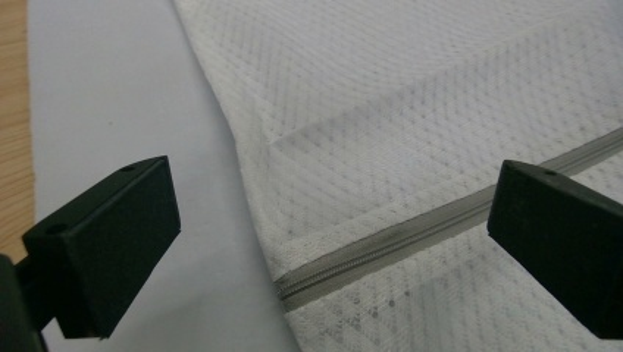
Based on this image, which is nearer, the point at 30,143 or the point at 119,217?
the point at 119,217

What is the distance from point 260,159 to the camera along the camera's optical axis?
0.143 meters

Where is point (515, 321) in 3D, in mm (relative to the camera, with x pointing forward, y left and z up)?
(114, -73, -53)

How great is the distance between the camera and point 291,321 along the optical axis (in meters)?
0.110

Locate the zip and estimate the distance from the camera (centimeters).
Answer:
(441,220), 13.1 centimeters

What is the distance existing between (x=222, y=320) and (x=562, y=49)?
223 millimetres

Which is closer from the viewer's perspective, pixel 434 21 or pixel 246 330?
pixel 246 330

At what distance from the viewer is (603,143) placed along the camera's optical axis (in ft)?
0.501

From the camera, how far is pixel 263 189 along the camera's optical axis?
0.444 feet

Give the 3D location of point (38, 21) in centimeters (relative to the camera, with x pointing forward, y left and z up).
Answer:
(18.9, 16.2, 9.2)

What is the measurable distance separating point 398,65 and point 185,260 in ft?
0.473

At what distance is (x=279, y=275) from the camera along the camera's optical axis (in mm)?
118

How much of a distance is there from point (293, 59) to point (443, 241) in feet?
0.392

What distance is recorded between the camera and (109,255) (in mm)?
65

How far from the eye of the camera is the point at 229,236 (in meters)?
0.126

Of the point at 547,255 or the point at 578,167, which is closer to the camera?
the point at 547,255

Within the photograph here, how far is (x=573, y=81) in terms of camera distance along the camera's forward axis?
17.0 cm

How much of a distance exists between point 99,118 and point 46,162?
30 mm
